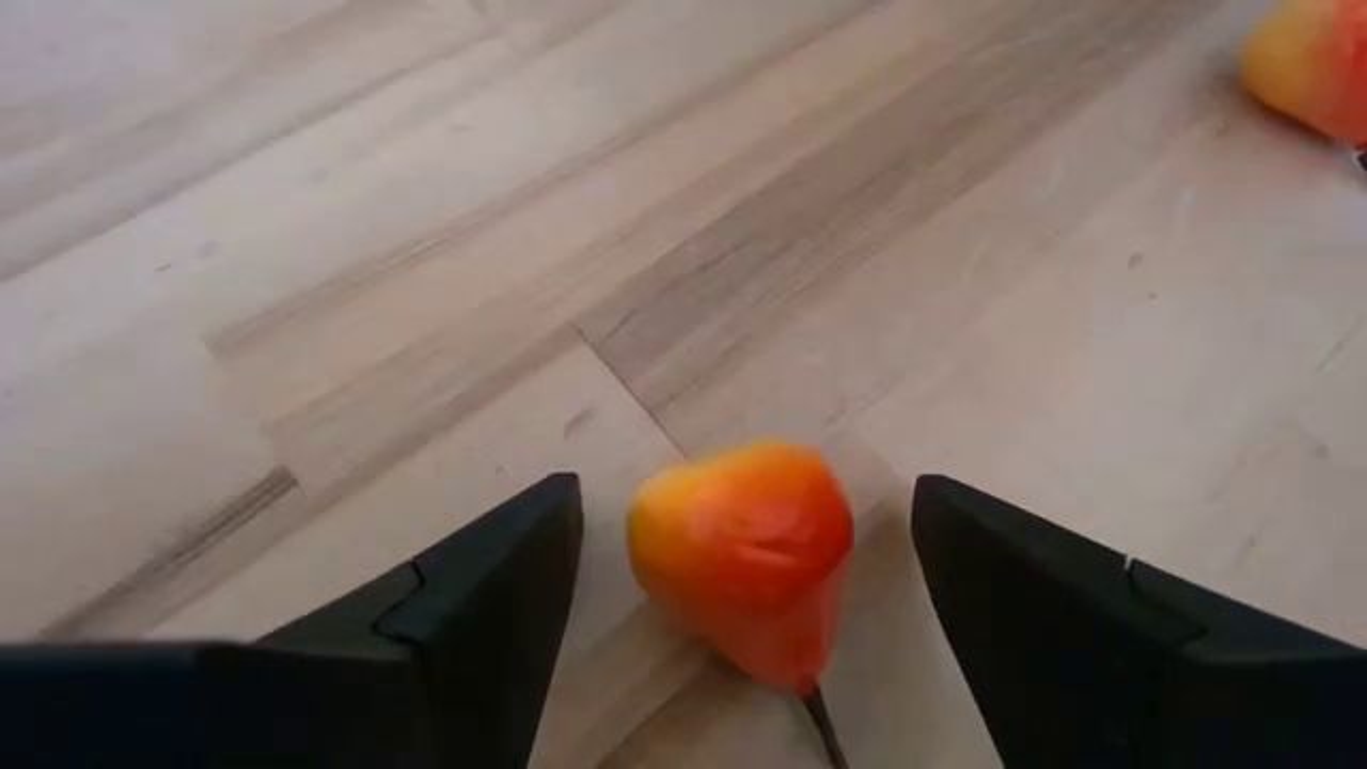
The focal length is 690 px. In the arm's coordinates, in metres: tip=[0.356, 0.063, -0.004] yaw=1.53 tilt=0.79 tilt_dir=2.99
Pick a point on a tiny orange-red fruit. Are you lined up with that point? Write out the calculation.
Tiny orange-red fruit: at (744, 558)
Going straight down, the gripper lands at: (753, 512)
Error right in the picture: about -0.005 m
Error up in the picture: about -0.011 m
Picture right, in the arm's axes = (cos(yaw), sin(yaw)) = (cos(1.53), sin(1.53)) = (0.041, 0.999)
Picture up, in the arm's axes = (-sin(yaw), cos(yaw)) = (-0.999, 0.041)
Move = error right * picture right + error up * picture up = -0.005 * (0.041, 0.999) + (-0.011) * (-0.999, 0.041) = (0.011, -0.005) m
Goal = tip + move = (0.356, 0.063) + (0.011, -0.005) = (0.367, 0.058) m
Length of the move = sqrt(0.011^2 + (-0.005)^2) = 0.012 m
Lined up (within 0.02 m)? 0.012 < 0.02, so yes
